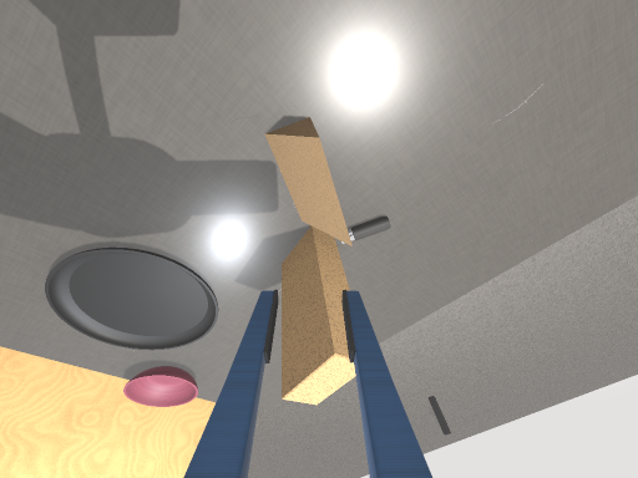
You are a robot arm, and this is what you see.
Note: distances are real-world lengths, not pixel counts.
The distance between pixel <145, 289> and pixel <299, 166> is 24.0 centimeters.
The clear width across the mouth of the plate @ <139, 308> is 16.9 centimeters.
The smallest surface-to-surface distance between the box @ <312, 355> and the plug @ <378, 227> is 0.6 centimeters.
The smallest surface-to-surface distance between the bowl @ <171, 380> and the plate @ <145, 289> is 4.4 centimeters.
